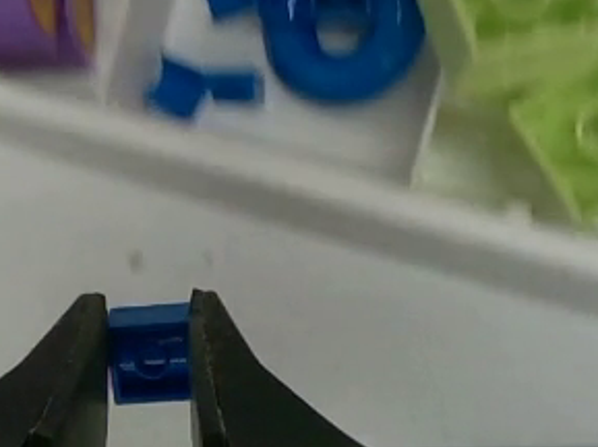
Query: As seen in the photo, which lies farther from the camera: the spot at (185, 205) or the spot at (15, 435)?
Options: the spot at (15, 435) | the spot at (185, 205)
Result: the spot at (185, 205)
Query: I'd like the distance from the camera to the spot at (23, 416).
Options: 8.6 cm | 13.7 cm
Result: 8.6 cm
Query: Which is the closer of the two, the spot at (110, 133) or the spot at (232, 435)?
Options: the spot at (232, 435) | the spot at (110, 133)
Result: the spot at (232, 435)
Query: Quick sanity check: the spot at (431, 321) more than 60 cm out from the camera?
Options: Yes | No
Result: No
